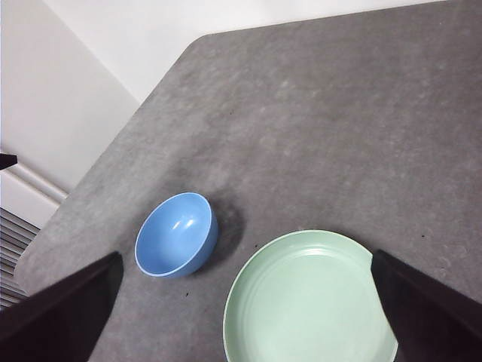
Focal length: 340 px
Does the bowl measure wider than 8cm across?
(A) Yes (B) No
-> (A)
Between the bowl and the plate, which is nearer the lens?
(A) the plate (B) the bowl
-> (A)
